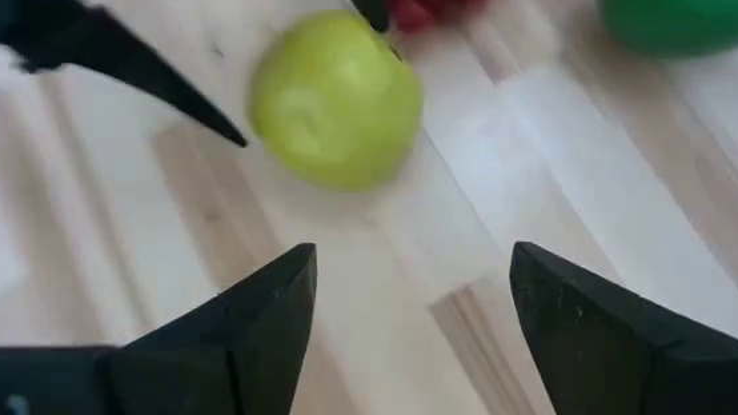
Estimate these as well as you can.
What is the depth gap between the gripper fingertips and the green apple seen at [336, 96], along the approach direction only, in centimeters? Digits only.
7.2
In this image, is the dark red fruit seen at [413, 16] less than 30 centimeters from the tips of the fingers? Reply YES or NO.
YES.
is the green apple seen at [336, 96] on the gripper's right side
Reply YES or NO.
NO.
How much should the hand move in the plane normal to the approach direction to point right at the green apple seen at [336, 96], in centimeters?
left: 2.6, then up: 3.0
